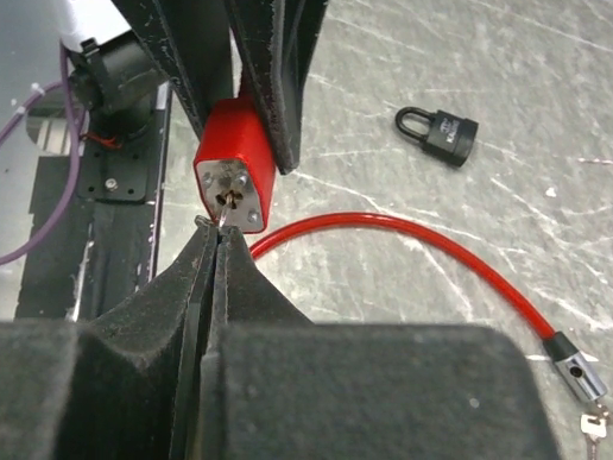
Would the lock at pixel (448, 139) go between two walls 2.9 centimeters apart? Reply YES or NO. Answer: NO
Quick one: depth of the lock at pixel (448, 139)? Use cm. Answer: about 57.1 centimeters
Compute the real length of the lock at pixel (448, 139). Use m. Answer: about 0.088 meters
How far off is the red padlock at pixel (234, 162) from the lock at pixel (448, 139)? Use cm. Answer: about 48.5 centimeters
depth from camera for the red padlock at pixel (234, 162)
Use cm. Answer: about 14.7 centimeters
